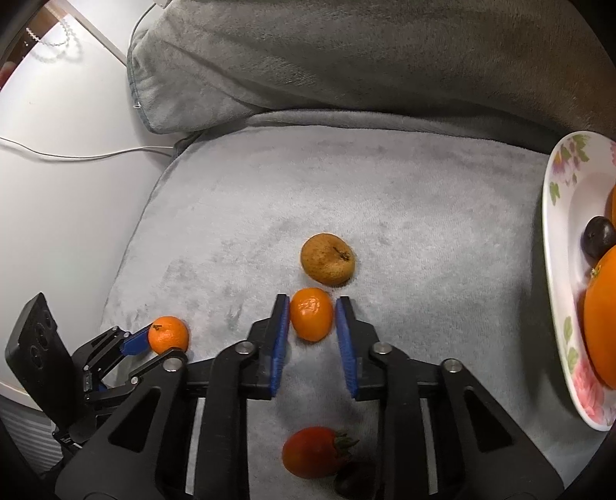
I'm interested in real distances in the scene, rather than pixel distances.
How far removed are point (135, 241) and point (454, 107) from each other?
1.331ft

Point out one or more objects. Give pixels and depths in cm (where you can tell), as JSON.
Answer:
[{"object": "brown fruit", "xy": [327, 264], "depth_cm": 11.7}, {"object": "red tomato", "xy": [312, 452]}, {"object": "small orange", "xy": [310, 315], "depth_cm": 11.5}, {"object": "flowered plate", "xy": [558, 238]}]

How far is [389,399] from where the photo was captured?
0.054 m

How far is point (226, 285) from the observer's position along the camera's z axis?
16.6 centimetres

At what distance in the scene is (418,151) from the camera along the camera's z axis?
0.465 feet

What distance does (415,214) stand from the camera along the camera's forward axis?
0.126 m

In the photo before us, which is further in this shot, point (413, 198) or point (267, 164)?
point (267, 164)

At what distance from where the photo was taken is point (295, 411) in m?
0.108

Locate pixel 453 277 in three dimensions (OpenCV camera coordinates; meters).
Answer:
(0.072, 0.017, 0.103)

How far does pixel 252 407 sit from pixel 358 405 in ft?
0.218

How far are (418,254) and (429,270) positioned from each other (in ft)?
0.037

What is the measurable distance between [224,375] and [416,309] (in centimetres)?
9.1

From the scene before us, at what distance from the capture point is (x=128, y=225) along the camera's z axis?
0.299 meters

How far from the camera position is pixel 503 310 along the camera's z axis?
8.4cm

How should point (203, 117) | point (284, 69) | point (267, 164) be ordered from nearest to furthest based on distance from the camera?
point (284, 69) → point (267, 164) → point (203, 117)

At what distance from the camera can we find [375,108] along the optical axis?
6.52 inches

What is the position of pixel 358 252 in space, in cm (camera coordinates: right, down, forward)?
(2.8, 0.5, 13.3)

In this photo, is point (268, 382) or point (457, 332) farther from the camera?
point (457, 332)
